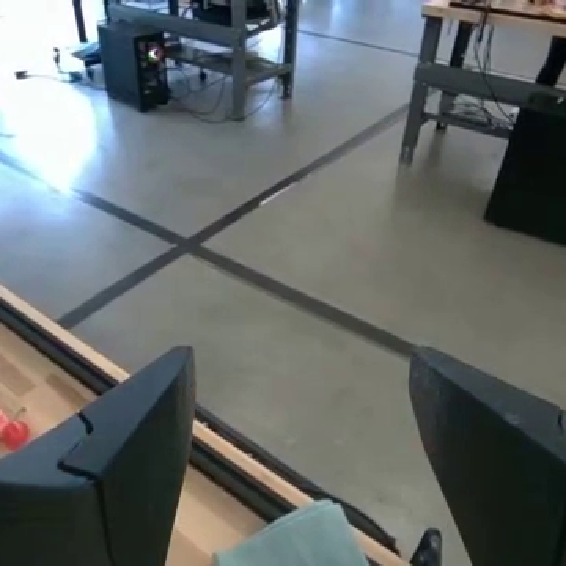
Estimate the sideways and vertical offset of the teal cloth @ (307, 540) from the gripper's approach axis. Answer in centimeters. right 2.1 centimeters and down 29.2 centimeters
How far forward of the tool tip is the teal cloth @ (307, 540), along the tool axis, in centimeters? around 22.3 centimeters
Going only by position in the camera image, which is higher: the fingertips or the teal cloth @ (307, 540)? the fingertips
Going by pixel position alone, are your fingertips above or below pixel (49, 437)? above
